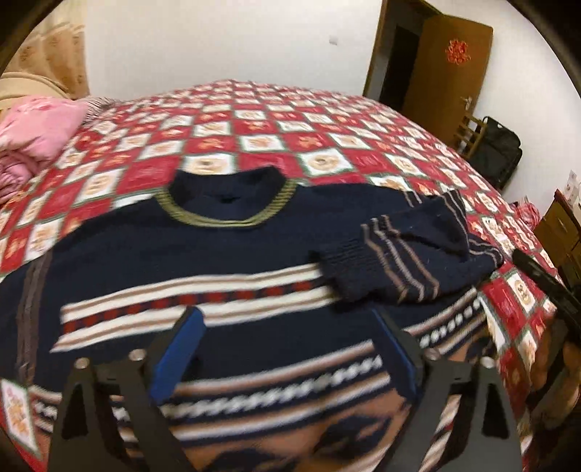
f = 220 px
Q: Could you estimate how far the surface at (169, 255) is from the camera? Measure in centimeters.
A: about 19.0 cm
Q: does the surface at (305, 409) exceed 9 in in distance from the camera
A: no
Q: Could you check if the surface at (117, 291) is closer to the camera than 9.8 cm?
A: no
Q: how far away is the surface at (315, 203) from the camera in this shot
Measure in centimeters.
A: about 26.0 cm
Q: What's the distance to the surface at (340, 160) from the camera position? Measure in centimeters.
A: about 35.3 cm
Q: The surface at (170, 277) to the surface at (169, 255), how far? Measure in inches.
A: about 1.0 in
